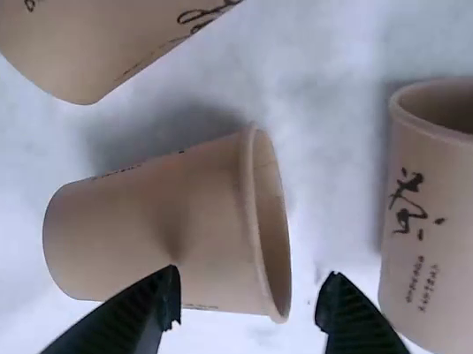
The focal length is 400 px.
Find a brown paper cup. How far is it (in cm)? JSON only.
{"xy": [426, 287], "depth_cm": 14.5}
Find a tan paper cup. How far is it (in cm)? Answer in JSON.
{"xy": [79, 48], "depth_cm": 12.0}
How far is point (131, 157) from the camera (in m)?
0.191
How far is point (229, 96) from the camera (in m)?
0.174
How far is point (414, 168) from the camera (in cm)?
13.2
